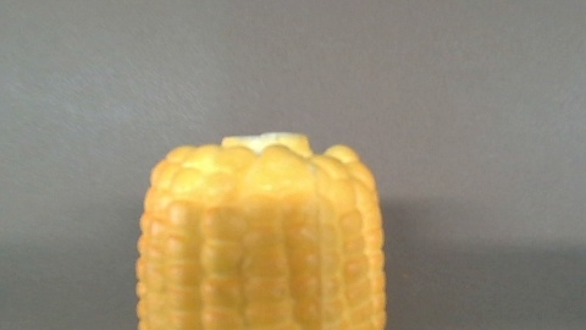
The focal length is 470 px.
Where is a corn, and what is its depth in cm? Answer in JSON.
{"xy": [260, 263], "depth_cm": 7.9}
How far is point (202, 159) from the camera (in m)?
0.087
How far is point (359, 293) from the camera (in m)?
0.088
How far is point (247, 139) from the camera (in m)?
0.096
